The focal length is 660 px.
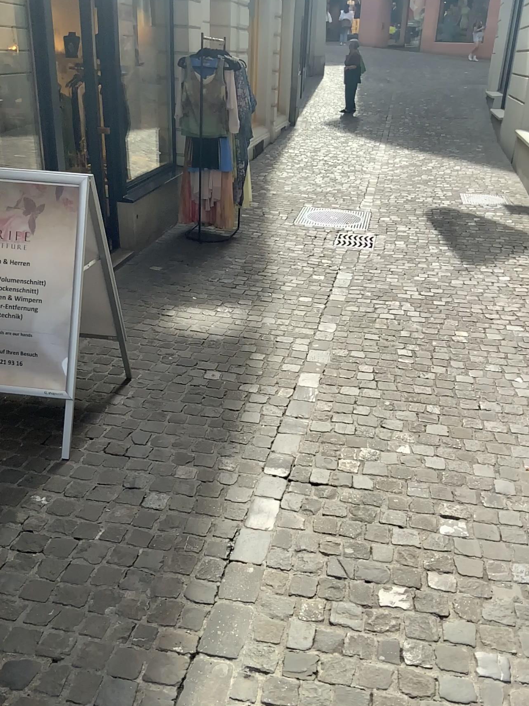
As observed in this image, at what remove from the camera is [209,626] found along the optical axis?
6.43 feet

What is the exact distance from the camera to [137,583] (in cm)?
211

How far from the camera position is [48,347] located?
108 inches

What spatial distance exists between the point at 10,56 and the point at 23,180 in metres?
1.68

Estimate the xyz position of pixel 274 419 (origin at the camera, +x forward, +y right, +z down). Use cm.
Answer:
(315, 5, 32)

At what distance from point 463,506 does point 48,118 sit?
3410mm

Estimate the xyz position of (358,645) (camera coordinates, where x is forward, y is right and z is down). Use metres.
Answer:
(1.90, 0.27, 0.85)

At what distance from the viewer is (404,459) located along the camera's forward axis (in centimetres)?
285

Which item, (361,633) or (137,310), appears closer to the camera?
(361,633)

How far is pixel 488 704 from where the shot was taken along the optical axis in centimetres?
173

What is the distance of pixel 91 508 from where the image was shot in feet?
8.04

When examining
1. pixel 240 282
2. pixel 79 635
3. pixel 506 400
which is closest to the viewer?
pixel 79 635

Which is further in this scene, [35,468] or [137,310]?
[137,310]

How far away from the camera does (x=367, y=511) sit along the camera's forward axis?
2.49 m

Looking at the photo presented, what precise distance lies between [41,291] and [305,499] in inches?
53.5

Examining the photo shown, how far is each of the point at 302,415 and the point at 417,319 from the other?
163 cm

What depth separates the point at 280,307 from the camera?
460cm

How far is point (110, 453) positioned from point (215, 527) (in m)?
0.67

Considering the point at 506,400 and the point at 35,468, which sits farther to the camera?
the point at 506,400

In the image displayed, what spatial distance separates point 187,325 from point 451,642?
8.91 feet

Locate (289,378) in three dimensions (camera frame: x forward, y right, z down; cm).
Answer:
(357, 14, 14)

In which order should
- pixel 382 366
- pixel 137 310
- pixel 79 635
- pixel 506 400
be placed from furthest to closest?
pixel 137 310 > pixel 382 366 > pixel 506 400 > pixel 79 635

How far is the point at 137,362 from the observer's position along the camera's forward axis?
3.66 metres
